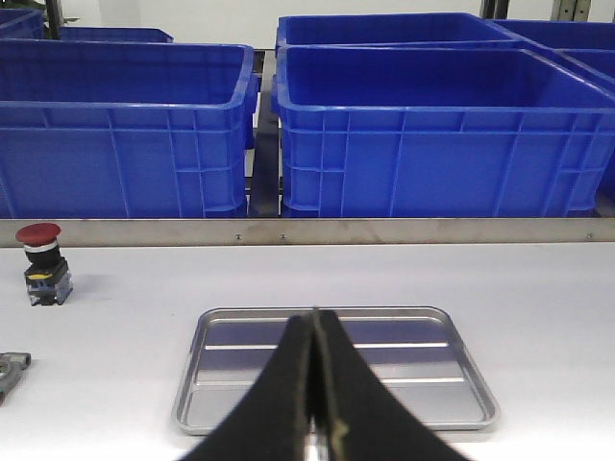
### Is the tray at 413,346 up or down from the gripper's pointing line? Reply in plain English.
For pointing at the tray at 413,346, the required vertical shift in the end effector's frame is down.

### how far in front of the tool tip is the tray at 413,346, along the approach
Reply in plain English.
To be level with the tray at 413,346, the gripper must still advance 24.9 cm.

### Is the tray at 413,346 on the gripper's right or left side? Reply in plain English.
To reach the tray at 413,346, the hand has to go right.

